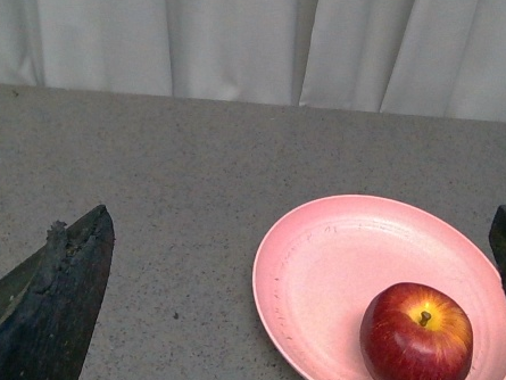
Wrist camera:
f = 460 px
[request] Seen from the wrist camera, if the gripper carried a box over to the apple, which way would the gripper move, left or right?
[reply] right
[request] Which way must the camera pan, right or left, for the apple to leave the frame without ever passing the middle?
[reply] left
